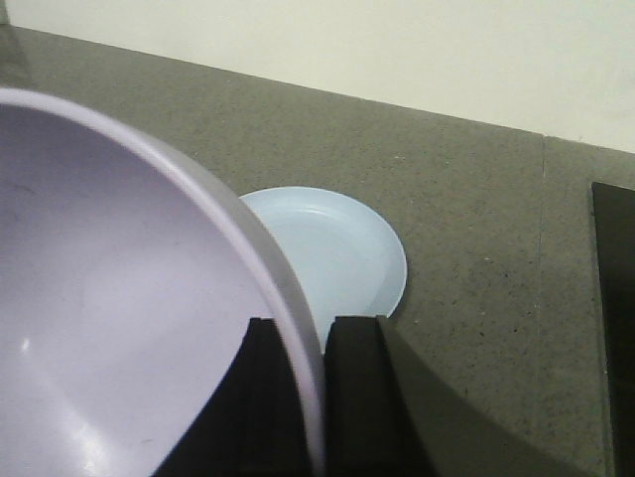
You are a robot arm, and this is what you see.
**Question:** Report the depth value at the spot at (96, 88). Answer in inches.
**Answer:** 31.8

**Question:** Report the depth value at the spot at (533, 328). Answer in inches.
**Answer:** 18.6

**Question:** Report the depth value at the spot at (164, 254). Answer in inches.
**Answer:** 5.8

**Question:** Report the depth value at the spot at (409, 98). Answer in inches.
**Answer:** 31.0

